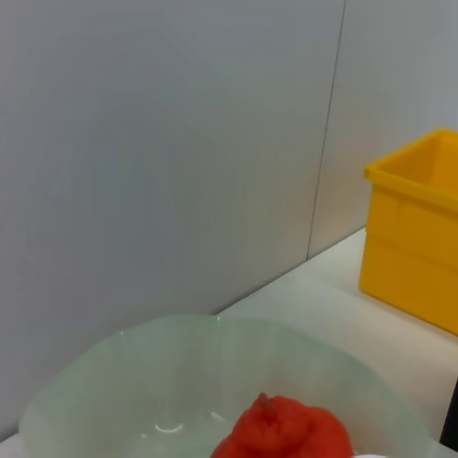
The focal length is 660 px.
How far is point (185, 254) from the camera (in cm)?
48.1
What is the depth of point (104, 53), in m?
0.365
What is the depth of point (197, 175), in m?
0.460
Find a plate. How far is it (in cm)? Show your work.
Pixel: (127, 392)
Endpoints: (47, 386), (388, 386)
Apparent span = 388 - 47 = 341 px
Actual span ≈ 19.5 cm
Depth = focal length * actual span / apparent span = 660 * 19.5 / 341 = 37.7 cm
